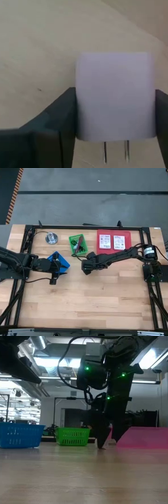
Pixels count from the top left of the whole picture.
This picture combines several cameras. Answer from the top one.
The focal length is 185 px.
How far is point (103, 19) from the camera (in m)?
0.119
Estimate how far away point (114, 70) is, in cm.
9.2
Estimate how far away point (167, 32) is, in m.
0.122
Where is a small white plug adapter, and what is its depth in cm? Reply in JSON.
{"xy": [114, 97], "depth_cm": 9.1}
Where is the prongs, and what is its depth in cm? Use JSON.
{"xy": [105, 152], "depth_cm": 11.0}
